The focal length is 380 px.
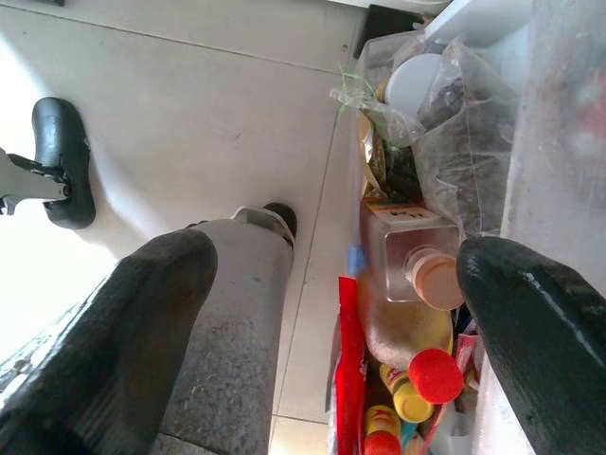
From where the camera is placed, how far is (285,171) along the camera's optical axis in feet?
2.005

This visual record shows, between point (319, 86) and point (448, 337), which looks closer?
point (448, 337)

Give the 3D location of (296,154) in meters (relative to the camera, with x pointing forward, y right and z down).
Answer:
(0.605, -0.012, -0.110)

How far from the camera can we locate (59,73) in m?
0.571

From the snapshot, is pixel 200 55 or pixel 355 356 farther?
pixel 200 55

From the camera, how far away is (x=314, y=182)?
0.616 m

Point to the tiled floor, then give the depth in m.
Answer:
(190,122), 0.590 m

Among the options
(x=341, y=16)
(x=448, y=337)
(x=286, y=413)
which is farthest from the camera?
(x=286, y=413)

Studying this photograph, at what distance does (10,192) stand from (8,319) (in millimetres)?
261

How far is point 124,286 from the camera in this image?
6.6cm

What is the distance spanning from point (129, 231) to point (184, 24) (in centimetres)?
33.3

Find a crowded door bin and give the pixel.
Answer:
(417, 312)

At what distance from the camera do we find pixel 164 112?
0.586m

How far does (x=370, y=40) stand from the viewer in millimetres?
533

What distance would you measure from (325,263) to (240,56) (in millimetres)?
352

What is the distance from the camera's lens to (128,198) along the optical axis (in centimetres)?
61.2

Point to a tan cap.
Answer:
[439, 283]

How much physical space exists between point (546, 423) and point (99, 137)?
0.658 meters

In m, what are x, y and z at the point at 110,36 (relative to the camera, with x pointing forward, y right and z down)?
(0.563, -0.289, -0.278)

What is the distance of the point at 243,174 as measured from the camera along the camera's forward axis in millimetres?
611
